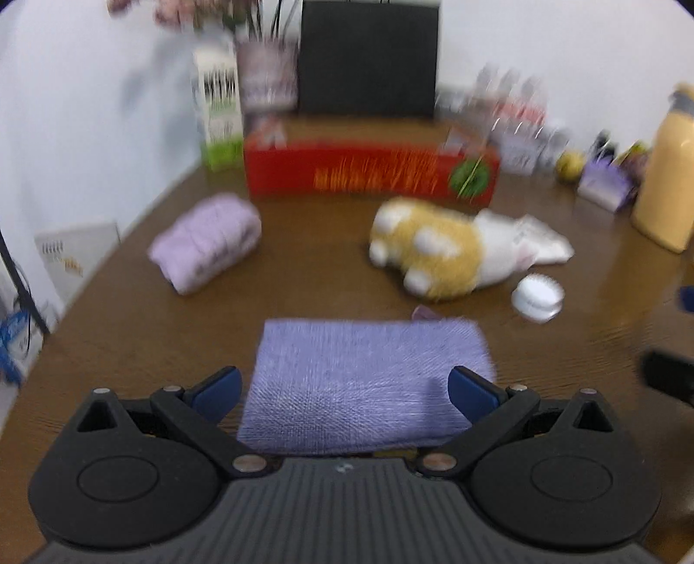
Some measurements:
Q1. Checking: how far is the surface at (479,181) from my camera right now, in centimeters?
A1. Seen from the camera, the surface at (479,181) lies at a depth of 37.7 cm.

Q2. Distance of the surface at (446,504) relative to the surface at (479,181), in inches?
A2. The surface at (479,181) and the surface at (446,504) sit about 16.0 in from each other.

